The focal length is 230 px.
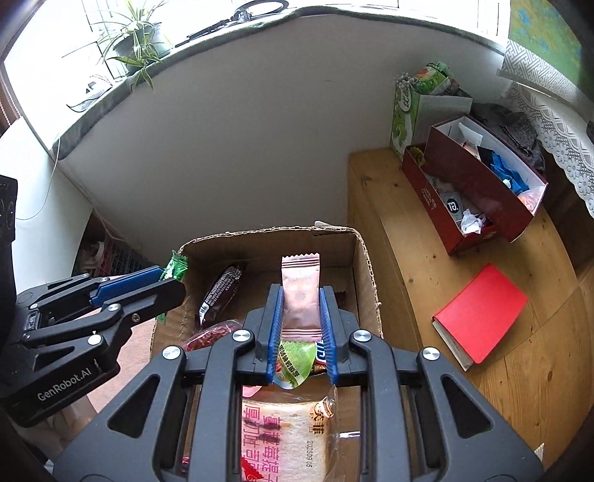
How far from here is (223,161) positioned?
624 mm

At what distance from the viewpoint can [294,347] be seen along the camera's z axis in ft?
0.529

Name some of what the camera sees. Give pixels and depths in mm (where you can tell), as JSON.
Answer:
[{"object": "red shoebox", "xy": [479, 189], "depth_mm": 377}, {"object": "red book", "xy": [481, 315], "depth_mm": 327}, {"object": "wooden bench", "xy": [408, 230], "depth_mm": 504}, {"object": "dark wrapped bar", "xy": [219, 289], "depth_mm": 187}, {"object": "pink candy packet", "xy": [300, 297], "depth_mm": 121}, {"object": "plant", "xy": [137, 48]}]

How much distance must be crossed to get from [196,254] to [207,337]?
8.1 cm

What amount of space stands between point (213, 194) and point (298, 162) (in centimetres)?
30.2

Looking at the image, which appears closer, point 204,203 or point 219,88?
point 219,88

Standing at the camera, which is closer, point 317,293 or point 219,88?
point 317,293

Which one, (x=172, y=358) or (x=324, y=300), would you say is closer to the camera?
(x=172, y=358)

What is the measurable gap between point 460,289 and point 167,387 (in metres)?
0.535

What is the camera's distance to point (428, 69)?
0.385m

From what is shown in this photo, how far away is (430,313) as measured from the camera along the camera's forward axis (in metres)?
0.396

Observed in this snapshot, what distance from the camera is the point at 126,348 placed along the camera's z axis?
0.667 ft

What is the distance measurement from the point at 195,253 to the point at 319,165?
0.579m

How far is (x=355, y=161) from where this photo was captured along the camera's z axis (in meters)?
0.662

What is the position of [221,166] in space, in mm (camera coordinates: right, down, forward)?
(-232, -204, 638)

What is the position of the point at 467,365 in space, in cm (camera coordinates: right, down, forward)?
(33.2, 25.9, 30.2)

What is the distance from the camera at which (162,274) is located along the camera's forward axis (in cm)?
13.4

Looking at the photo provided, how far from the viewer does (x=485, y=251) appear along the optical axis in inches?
16.81
